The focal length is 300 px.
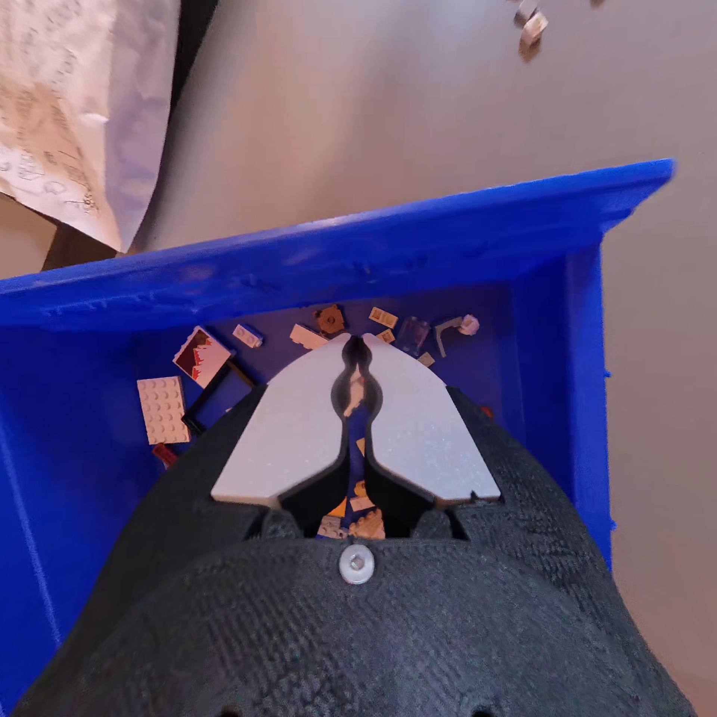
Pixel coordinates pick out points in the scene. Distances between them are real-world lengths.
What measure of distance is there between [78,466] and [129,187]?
0.17 meters

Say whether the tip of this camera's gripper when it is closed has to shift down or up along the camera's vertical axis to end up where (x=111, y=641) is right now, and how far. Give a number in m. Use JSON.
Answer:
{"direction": "down", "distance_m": 0.048}

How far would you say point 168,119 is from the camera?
194 mm

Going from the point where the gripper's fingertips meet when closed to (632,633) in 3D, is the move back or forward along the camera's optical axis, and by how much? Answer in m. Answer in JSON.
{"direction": "back", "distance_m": 0.098}

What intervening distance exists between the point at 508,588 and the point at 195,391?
0.717 feet

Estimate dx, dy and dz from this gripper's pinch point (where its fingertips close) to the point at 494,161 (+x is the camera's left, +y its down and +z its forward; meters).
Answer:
(-0.079, -0.105, 0.030)

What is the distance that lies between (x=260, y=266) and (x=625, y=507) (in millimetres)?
255

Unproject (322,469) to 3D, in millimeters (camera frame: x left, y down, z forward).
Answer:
(8, 26, 69)

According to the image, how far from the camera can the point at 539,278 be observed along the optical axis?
154 mm

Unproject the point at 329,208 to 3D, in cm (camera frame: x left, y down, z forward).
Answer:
(1.8, -9.4, 18.9)

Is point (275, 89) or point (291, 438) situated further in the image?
point (275, 89)

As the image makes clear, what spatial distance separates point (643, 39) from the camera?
15.7 cm

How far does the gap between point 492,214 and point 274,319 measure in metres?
0.15

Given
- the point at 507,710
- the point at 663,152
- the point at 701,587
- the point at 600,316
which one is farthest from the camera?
the point at 701,587

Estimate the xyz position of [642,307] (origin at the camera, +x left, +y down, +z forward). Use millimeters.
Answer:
(-165, -30, 175)

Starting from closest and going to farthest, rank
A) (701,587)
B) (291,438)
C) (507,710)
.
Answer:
(507,710) → (291,438) → (701,587)

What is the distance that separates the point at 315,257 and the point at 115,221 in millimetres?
159

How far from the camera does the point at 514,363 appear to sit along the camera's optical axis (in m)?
0.18

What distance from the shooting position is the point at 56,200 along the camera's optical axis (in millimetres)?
189

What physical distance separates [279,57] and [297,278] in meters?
0.15

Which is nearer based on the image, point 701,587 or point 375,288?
point 375,288

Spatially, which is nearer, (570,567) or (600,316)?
(570,567)

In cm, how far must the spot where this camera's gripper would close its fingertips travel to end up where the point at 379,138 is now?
12.8

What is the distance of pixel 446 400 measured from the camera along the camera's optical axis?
9.0cm

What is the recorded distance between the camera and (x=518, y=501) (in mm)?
64

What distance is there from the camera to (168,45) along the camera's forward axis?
170 millimetres

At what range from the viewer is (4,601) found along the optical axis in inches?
5.62
